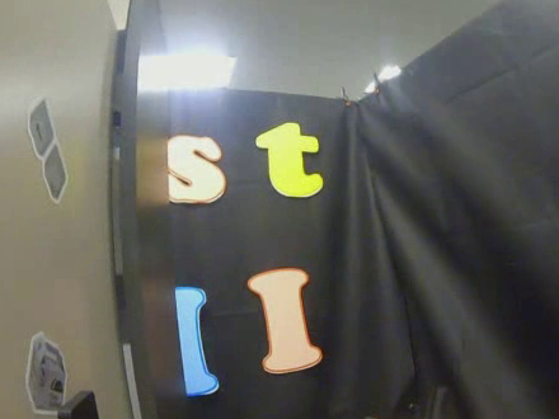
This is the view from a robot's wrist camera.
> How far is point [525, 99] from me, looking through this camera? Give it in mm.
686 millimetres.
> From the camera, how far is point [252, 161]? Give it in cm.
112.5 centimetres.
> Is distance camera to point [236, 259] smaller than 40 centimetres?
No.
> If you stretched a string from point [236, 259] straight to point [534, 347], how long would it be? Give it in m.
0.721 metres.
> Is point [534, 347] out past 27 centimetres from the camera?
Yes.
